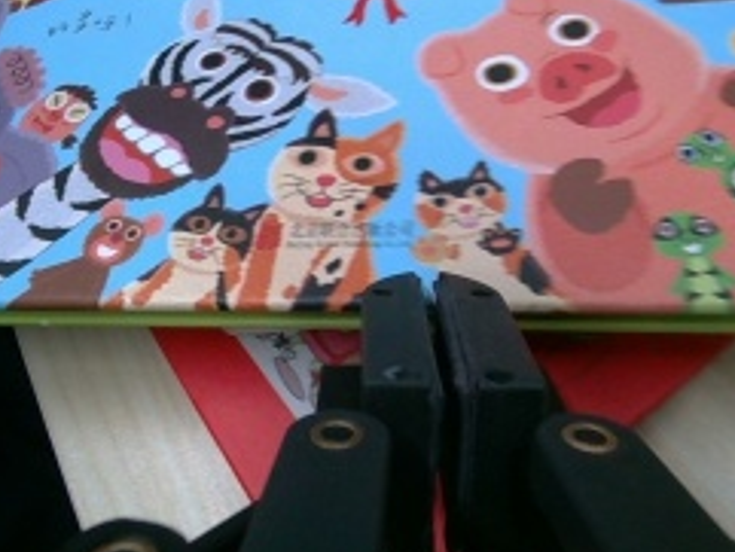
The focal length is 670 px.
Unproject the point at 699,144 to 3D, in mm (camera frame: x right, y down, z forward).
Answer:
(58, -23, 117)

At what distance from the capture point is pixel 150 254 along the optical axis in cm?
10.3

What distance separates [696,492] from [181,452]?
9.9cm

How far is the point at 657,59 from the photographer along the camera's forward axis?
127 mm

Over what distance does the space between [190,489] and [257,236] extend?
0.06 metres

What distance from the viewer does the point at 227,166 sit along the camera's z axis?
0.373 ft

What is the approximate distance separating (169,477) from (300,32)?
0.317ft

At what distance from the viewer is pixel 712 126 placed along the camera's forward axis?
0.12m

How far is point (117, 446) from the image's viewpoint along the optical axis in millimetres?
140

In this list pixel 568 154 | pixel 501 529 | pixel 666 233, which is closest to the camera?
pixel 501 529

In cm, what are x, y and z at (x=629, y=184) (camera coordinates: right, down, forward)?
(3.9, -1.4, 10.0)

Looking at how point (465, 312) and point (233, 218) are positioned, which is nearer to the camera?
point (465, 312)

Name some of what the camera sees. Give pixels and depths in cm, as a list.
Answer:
- red book (239, 404): 13.2 cm

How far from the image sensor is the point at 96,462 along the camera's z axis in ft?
0.46

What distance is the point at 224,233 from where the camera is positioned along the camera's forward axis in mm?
104

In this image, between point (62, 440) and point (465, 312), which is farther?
point (62, 440)

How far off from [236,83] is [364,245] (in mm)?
50

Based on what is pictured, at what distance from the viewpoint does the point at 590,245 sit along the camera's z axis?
3.76 inches
